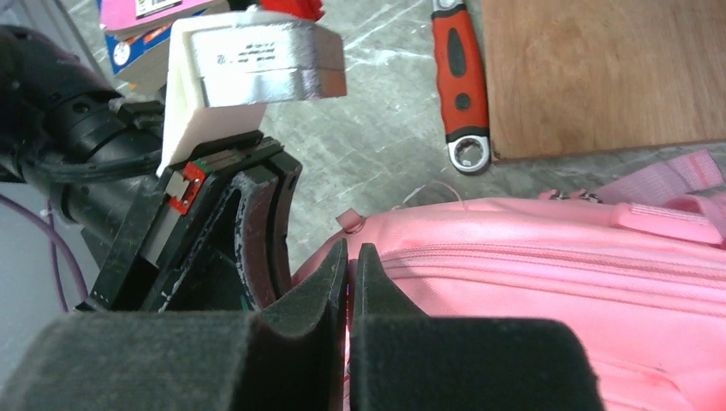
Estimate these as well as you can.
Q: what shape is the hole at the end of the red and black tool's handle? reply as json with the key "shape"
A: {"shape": "round"}
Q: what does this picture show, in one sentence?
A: it shows a robot's view of a pink zipped fabric item on a grey surface, with a tool, a wooden board and another black robotic device around it.
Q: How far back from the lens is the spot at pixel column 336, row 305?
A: About 3.4in.
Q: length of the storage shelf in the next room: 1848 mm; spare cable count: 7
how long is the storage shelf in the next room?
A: 1848 mm
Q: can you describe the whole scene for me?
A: a pink fabric bag or case with a zip lies on a mottled grey surface, close to the dark gripper fingers at the bottom. a red and black handled tool and a flat brown wooden board are behind it, and there are some books in the top left corner. another black robotic gripper or arm with a white and grey block on it reaches in from the left.
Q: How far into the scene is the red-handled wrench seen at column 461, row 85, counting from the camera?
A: About 11.4in from the camera.
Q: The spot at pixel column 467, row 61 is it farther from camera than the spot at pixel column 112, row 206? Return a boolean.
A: True
